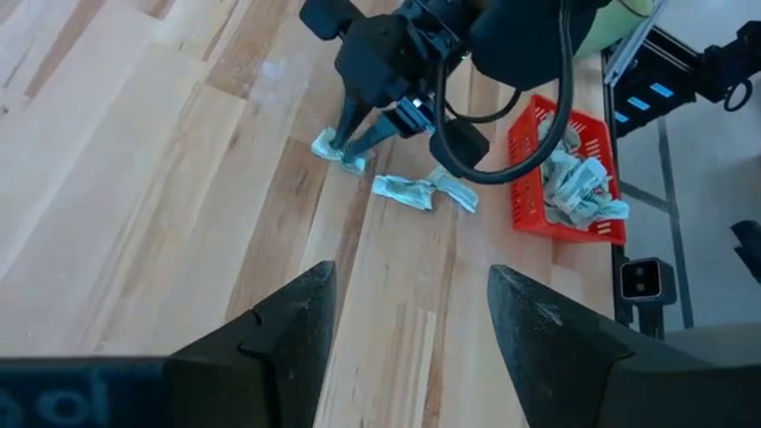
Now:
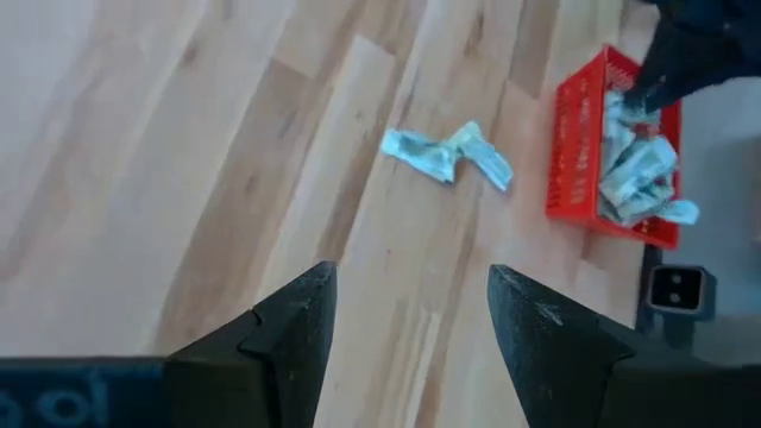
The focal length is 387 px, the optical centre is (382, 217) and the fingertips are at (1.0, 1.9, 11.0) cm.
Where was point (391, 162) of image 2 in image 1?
[382, 200]
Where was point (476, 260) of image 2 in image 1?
[459, 269]
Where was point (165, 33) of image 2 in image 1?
[218, 128]
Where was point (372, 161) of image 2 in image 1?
[367, 200]
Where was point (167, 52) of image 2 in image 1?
[220, 140]
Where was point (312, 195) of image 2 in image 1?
[324, 227]
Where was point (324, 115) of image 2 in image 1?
[328, 172]
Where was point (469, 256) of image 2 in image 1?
[453, 265]
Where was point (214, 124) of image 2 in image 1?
[253, 184]
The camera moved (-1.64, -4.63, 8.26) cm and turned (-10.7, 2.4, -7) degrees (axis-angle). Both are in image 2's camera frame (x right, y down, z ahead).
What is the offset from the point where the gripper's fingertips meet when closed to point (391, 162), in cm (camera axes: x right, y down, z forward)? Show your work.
Same point in image 1: (382, 200)
Lens distortion: small
With the camera's turn undone = (382, 200) rotated by (10.7, -2.4, 7) degrees = (372, 125)
Disparity in y = 125 - 162 = -37 px
Pixels from centre = 125 - 217 = -92 px
Depth = (focal length * move down - pixels from centre * move ahead) / disparity = (387 * (-4.63) - (-92) * 8.26) / (-37) = (-1791.81 - (-759.92)) / (-37) = -1031.89 / (-37) = 27.9 cm
Right of the camera = (x - centre x) * depth / focal length = (391 - 382) * 27.9 / 387 = 0.6 cm
Down from the camera = (y - centre y) * depth / focal length = (162 - 217) * 27.9 / 387 = -4.0 cm
From the fingertips = (right, down, depth) - fingertips = (0.6, -4.0, 27.9) - (1.0, 1.9, 11.0) = (-0.4, -5.9, 16.9) cm
Is that point where the fingertips would close? no
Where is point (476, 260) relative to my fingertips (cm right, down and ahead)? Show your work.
Same point in image 1: (459, 269)
Lens distortion: small
With the camera's turn undone = (459, 269) rotated by (10.7, -2.4, 7) degrees = (439, 204)
Disparity in y = 204 - 260 = -56 px
Pixels from centre = 204 - 217 = -13 px
Depth = (focal length * move down - pixels from centre * move ahead) / disparity = (387 * (-4.63) - (-13) * 8.26) / (-56) = (-1791.81 - (-107.38)) / (-56) = -1684.43 / (-56) = 30.1 cm
Right of the camera = (x - centre x) * depth / focal length = (476 - 382) * 30.1 / 387 = 7.3 cm
Down from the camera = (y - centre y) * depth / focal length = (260 - 217) * 30.1 / 387 = 3.3 cm
From the fingertips = (right, down, depth) - fingertips = (7.3, 3.3, 30.1) - (1.0, 1.9, 11.0) = (6.3, 1.4, 19.1) cm
Is that point where the fingertips would close? no
